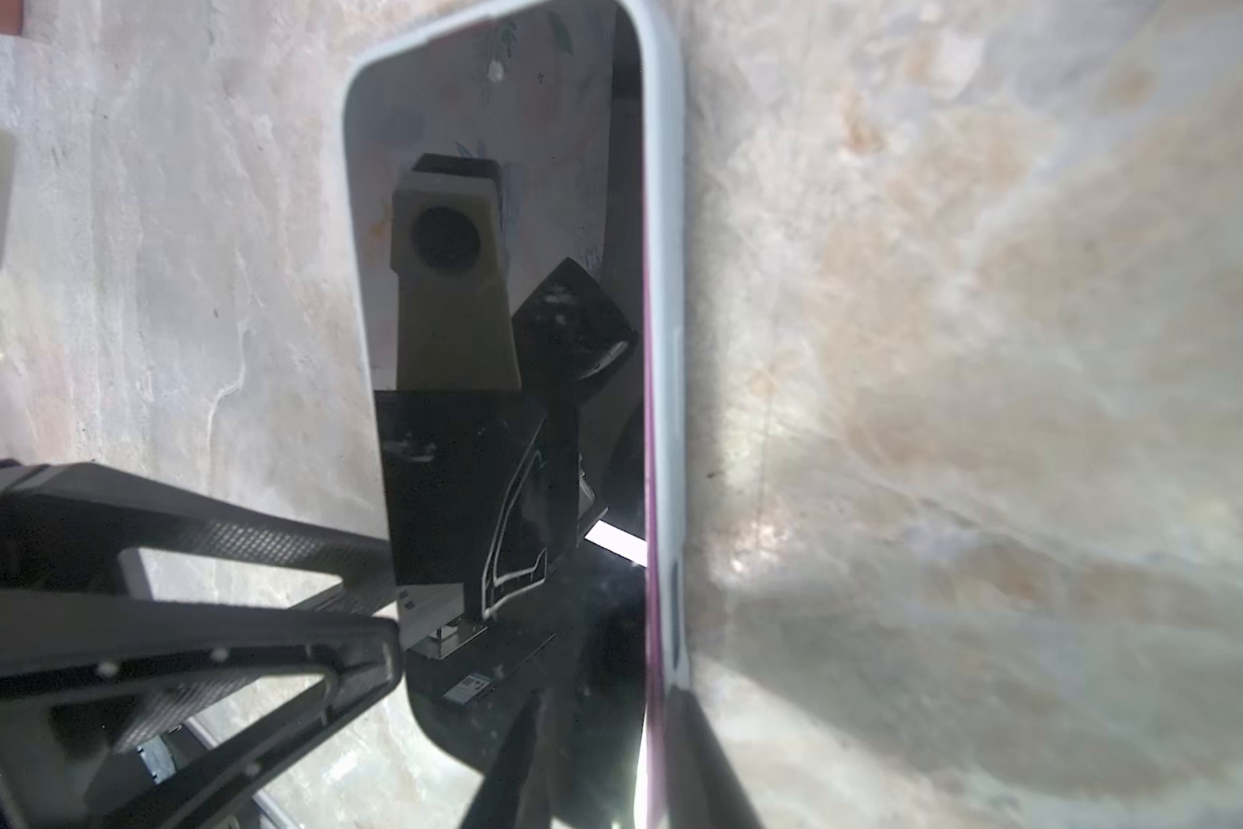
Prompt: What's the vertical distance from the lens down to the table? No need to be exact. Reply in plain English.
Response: The camera is at 9cm.

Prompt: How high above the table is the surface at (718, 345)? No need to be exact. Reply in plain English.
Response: Its height is 0cm.

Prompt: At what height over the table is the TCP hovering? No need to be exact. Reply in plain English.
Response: I'd estimate 2cm.

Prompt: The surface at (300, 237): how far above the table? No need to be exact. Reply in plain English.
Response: It's 0cm up.

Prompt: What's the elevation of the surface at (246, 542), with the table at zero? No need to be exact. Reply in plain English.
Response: Its height is 3cm.

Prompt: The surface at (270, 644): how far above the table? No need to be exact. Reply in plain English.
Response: It's 5cm up.

